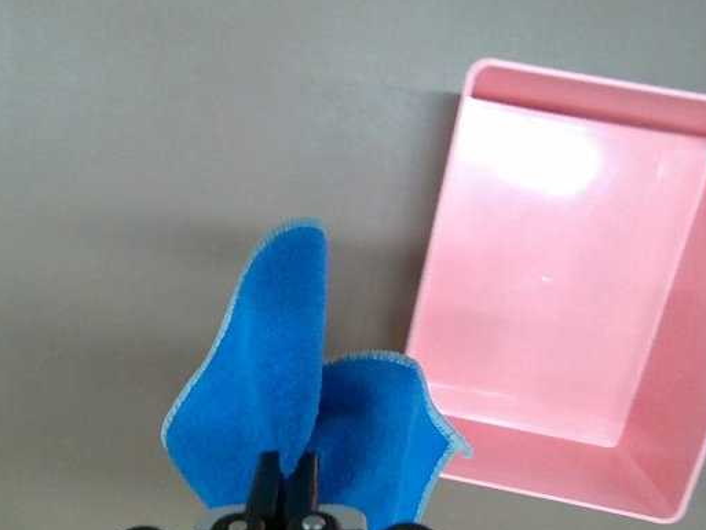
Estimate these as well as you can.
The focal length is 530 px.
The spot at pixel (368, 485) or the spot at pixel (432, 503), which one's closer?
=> the spot at pixel (368, 485)
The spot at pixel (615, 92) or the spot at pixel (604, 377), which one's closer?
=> the spot at pixel (615, 92)
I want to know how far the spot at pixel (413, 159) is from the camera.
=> 48.8 cm
